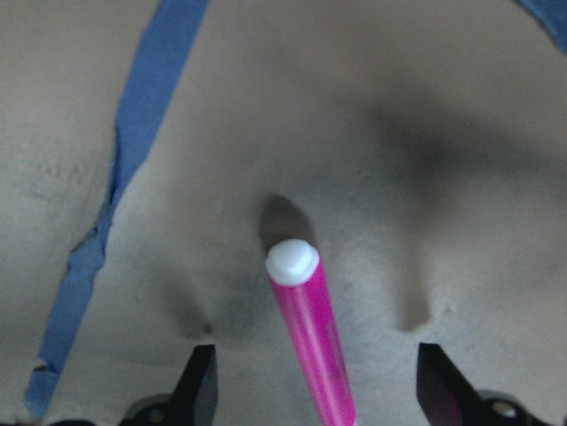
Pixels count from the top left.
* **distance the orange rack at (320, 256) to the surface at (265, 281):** no orange rack in this image
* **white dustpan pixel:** no white dustpan visible
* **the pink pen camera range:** 0.129 meters
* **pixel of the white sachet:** not visible
